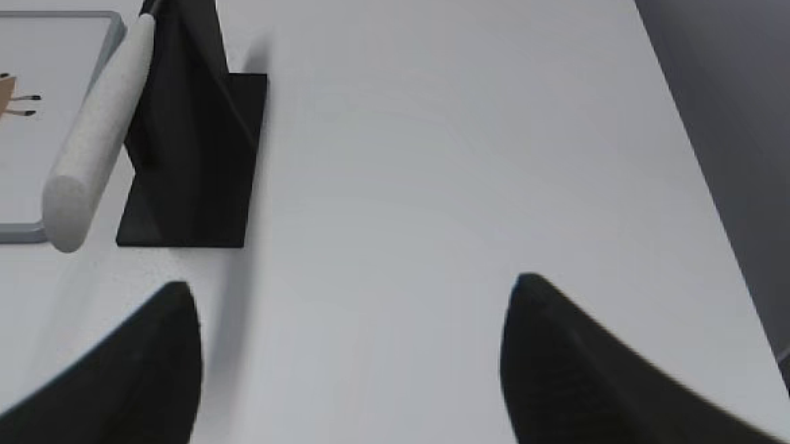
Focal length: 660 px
**Question:** To move the black stand located at (192, 141) off the picture by the shortest route, should it be slid left or right?
**Answer:** Left

**Question:** If this image is rotated 90 degrees counterclockwise, would the handle located at (76, 185) end up below or above the gripper?
**Answer:** Below

